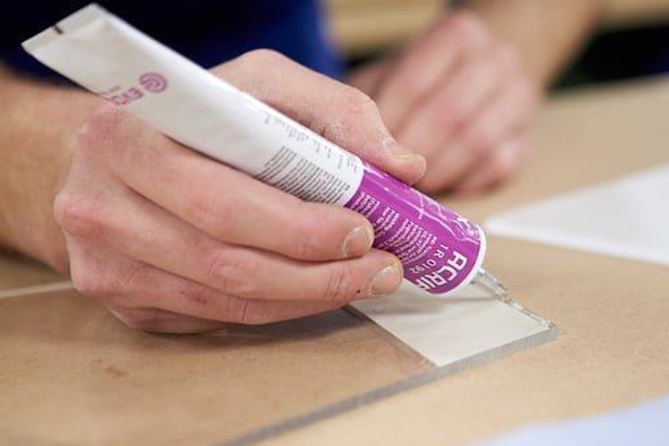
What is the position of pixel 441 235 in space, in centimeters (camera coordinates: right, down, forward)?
(5, 1, 47)

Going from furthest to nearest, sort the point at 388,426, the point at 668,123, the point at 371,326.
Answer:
the point at 668,123, the point at 371,326, the point at 388,426

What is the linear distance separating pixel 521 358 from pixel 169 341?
18 cm

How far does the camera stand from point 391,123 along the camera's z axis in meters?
0.75

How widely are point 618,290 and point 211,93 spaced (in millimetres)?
276

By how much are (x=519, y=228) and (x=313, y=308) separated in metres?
0.23

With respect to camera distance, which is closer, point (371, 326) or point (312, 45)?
point (371, 326)

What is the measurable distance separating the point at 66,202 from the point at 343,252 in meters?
0.13

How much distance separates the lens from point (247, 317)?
0.48 m

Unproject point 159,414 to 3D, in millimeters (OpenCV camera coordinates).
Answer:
(-75, 82, 428)

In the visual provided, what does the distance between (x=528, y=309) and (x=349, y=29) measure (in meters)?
1.29

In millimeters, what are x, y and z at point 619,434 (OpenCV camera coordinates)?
(103, 76, 348)

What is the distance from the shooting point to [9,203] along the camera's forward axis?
0.57 m

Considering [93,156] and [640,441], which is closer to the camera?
[640,441]

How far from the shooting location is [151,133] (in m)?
0.43

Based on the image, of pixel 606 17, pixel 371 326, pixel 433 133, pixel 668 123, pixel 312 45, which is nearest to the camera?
pixel 371 326

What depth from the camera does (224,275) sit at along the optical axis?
45cm

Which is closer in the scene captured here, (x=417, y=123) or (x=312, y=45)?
(x=417, y=123)

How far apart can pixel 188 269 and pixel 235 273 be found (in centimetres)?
2

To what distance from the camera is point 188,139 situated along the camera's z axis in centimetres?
42

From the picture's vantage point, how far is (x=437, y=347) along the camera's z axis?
47 cm

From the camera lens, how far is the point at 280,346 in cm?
49

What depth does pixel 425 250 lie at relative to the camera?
469 millimetres
